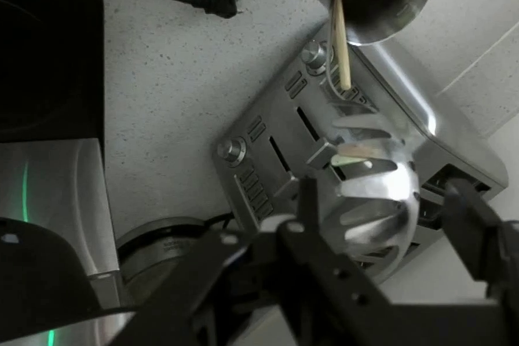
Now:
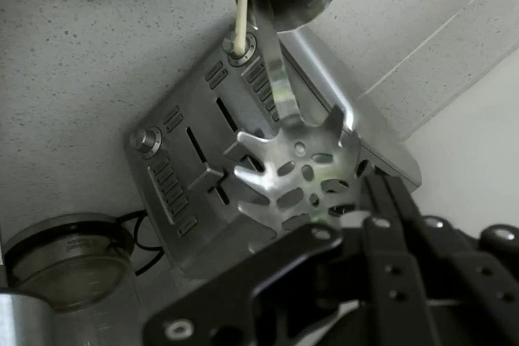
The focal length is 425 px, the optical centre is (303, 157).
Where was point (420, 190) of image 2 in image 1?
[506, 191]
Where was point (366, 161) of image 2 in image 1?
[448, 165]
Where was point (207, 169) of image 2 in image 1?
[291, 177]
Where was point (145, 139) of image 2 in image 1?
[231, 149]
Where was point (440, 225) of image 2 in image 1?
on the gripper
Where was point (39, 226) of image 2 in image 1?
[139, 229]
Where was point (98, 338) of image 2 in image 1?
hidden
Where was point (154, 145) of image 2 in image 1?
[239, 154]
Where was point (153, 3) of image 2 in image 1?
[236, 22]
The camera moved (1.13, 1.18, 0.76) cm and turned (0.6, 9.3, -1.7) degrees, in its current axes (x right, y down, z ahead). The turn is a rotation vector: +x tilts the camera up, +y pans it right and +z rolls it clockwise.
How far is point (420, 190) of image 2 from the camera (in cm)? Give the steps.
Same point in image 1: (506, 191)
Lens distortion: small
Without the rotation = (506, 191) rotated by (-0.6, -9.3, 1.7) degrees = (426, 198)
Disparity in y = 198 − 190 = 8 px, too small to triangulate
Depth ≈ 61.8 cm
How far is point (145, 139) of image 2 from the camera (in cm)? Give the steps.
Same point in image 1: (231, 149)
Lens distortion: small
Without the rotation = (231, 149) rotated by (-0.6, -9.3, 1.7) degrees = (158, 150)
Disparity in x = 158 − 145 = 13 px
Pixels from centre = 158 − 303 = -145 px
Depth = (focal length × move right − pixels from centre × move ahead) / disparity = (425 × 1.13 − (-145) × 0.76) / 13 = (480.25 − (-110.2)) / 13 = 590.45 / 13 = 45.4 cm
